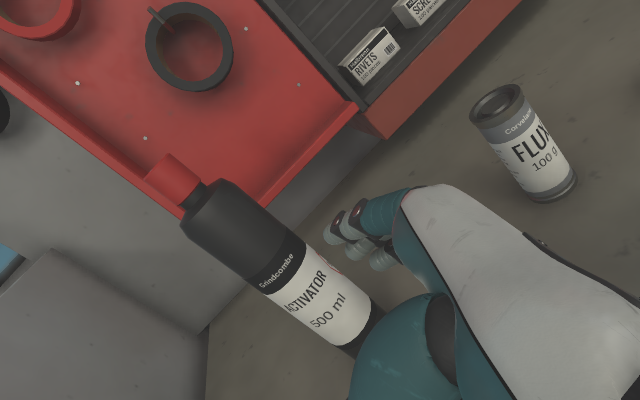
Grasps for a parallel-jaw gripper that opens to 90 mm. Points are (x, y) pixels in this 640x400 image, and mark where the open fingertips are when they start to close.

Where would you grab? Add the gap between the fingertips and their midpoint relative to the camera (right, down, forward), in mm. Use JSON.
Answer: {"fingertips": [[475, 147], [546, 102]], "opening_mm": 71, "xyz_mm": [183, -71, 364]}

